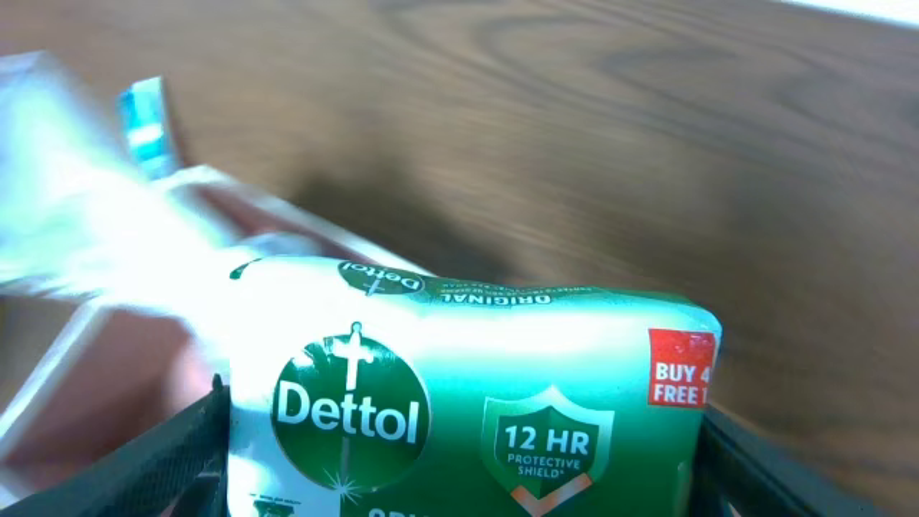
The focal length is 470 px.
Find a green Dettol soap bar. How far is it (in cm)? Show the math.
Position in the image: (445, 397)
Endpoints: (231, 387), (707, 387)
Size in the image = 707 - 231 = 476 px
True size ~ 7.7 cm
Depth = focal length * true size / size in the image = 470 * 7.7 / 476 = 7.6 cm
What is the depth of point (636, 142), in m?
0.350
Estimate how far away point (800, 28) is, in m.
0.368
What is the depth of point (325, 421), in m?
0.075
